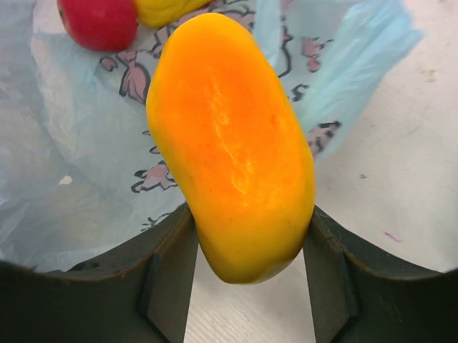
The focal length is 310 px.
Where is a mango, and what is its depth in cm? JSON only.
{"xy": [226, 131], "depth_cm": 11.4}
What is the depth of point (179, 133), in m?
0.117
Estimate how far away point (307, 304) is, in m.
0.246
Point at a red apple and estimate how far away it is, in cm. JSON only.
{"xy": [99, 21], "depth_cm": 31.9}
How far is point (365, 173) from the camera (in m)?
0.277
